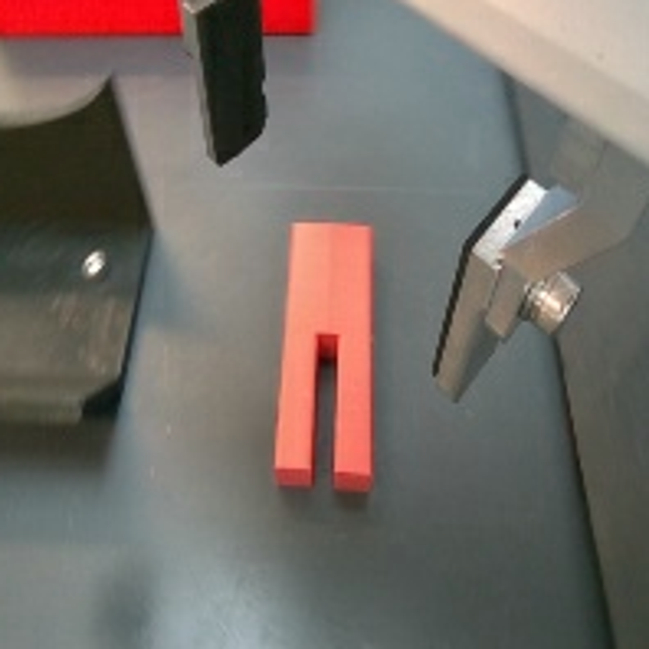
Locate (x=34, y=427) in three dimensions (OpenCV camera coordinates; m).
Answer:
(-0.133, 0.036, 0.229)

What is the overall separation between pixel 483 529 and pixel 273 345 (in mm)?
113

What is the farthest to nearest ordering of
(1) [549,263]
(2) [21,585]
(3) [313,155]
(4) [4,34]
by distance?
1. (4) [4,34]
2. (3) [313,155]
3. (2) [21,585]
4. (1) [549,263]

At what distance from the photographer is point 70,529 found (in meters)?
0.210

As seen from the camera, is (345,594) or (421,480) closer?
(345,594)

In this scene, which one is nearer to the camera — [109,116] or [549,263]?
[549,263]

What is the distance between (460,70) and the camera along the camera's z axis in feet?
1.122

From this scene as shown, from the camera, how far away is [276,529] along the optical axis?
0.212 m

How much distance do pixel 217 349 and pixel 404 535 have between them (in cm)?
10.9

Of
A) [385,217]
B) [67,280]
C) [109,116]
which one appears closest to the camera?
[109,116]

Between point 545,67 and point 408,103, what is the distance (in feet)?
0.893

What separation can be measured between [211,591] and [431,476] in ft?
0.323

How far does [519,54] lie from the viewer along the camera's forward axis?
0.070 meters

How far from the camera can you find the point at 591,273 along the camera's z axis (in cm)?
24.0

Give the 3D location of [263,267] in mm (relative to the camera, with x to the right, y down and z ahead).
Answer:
(-32, -23, 270)

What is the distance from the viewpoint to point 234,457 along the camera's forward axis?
0.225 meters

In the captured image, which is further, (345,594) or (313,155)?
(313,155)

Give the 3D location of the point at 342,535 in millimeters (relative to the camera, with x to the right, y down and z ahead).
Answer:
(7, 66, 211)

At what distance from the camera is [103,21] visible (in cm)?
34.8

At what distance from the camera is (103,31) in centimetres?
35.3

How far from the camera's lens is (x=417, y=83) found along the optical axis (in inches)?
13.20

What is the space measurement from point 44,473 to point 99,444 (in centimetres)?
2.5

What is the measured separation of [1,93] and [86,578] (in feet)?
0.840
